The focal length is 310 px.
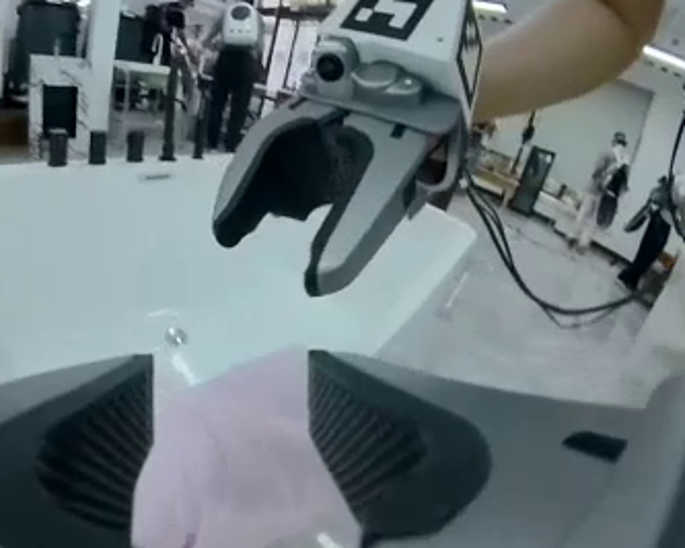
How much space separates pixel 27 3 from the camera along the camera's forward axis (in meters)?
1.071

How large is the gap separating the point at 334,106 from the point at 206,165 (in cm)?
72.2

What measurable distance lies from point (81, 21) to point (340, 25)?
11.958ft

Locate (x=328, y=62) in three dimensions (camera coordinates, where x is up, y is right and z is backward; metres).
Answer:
(0.126, -0.001, -0.165)

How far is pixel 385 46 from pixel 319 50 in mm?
40

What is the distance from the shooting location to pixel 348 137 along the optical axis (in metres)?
0.175

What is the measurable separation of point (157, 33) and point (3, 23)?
165.7 centimetres

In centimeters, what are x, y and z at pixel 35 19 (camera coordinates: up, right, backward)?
(218.1, -251.4, -121.6)

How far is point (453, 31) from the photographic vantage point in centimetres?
13.5

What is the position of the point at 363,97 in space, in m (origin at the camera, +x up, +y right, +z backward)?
(0.101, 0.017, -0.169)

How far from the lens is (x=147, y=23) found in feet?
7.203

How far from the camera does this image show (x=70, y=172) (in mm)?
476

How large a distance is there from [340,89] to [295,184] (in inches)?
2.82

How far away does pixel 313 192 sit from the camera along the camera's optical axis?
0.222 meters

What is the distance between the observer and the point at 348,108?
0.171 metres

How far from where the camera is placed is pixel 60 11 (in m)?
1.348

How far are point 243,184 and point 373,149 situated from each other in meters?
0.078

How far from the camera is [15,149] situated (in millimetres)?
1459
